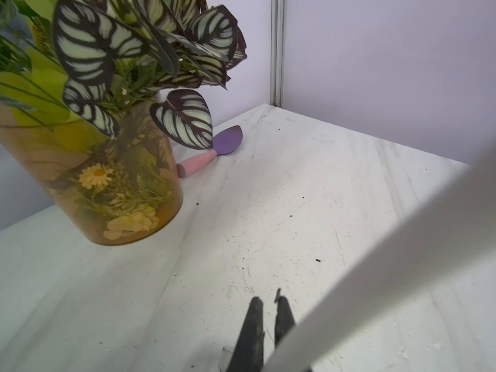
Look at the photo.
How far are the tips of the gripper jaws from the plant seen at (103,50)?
17.6cm
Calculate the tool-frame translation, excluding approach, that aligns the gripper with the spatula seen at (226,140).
10.1cm left, 4.2cm down
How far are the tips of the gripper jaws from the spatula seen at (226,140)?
43.4cm
